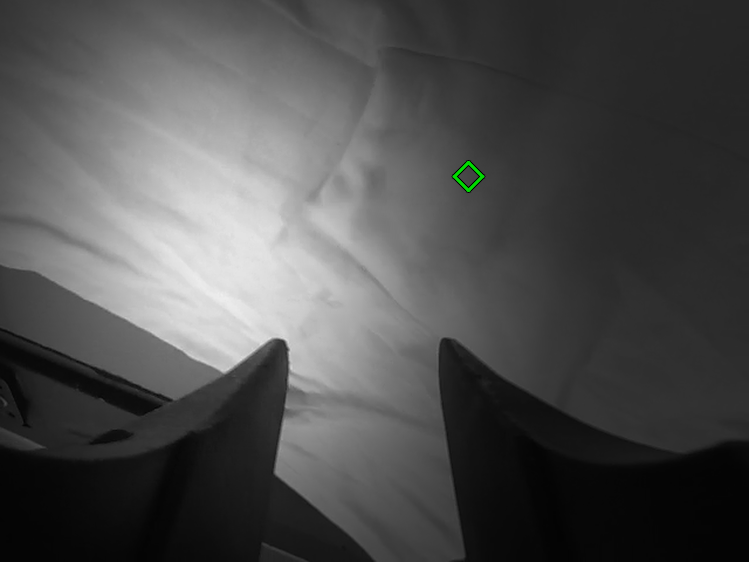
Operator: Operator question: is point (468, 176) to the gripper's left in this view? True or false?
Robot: false
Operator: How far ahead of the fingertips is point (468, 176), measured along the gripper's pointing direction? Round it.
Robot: 6 cm
